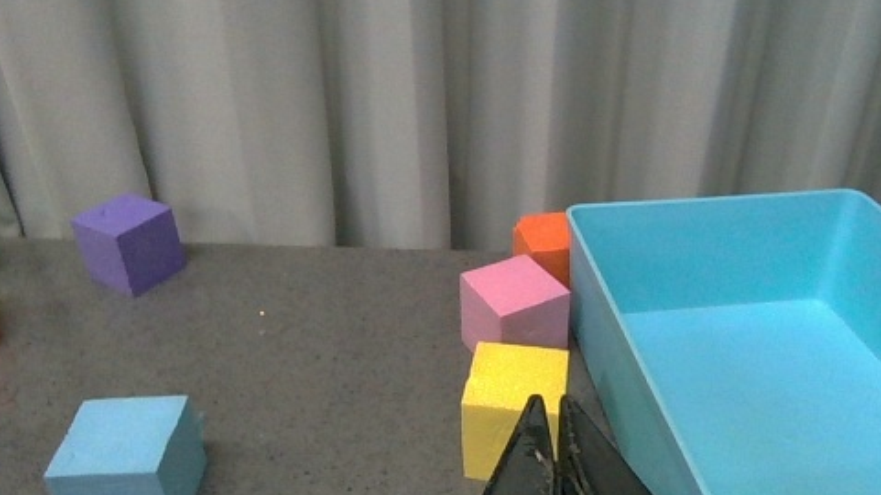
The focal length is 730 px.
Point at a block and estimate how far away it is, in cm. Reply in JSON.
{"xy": [123, 479], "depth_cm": 38.3}
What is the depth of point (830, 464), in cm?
45.9
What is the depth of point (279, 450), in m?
0.476
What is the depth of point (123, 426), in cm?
40.9
